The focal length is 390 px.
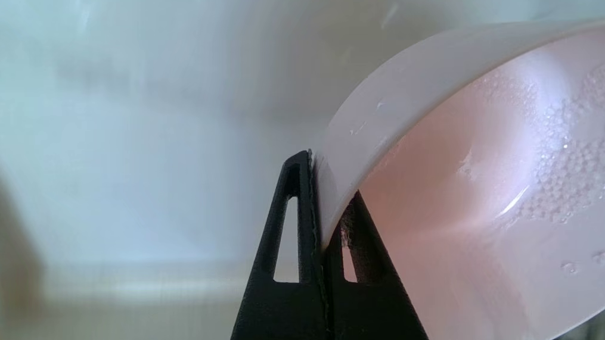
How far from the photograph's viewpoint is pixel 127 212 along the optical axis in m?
0.42

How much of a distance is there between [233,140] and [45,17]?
19.4 cm

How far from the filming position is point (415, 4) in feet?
1.17

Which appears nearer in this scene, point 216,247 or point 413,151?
point 413,151

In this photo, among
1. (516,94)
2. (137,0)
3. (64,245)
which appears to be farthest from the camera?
(64,245)

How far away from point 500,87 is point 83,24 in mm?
319

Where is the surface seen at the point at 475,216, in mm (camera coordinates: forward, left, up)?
(179, -78, -21)

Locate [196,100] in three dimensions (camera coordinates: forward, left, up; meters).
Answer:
(0.367, 0.101, 0.067)

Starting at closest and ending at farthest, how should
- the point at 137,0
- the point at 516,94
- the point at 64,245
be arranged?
the point at 516,94 → the point at 137,0 → the point at 64,245

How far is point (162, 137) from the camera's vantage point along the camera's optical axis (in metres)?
0.38

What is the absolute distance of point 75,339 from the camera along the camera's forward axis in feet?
1.48

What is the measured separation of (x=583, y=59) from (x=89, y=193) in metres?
0.42

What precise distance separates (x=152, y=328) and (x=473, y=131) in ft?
1.52

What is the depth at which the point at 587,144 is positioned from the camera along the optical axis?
0.15m

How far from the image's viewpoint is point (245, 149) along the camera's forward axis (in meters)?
0.41

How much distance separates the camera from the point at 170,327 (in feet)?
1.57

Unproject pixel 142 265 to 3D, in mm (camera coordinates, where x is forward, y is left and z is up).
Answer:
(465, 200, -120)

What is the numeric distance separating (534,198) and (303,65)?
246 millimetres

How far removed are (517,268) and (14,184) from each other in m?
0.44

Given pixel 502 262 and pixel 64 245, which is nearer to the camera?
pixel 502 262

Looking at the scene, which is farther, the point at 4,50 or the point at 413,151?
the point at 4,50

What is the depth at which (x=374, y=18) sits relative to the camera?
35.6 centimetres

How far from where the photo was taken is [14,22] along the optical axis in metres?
0.30
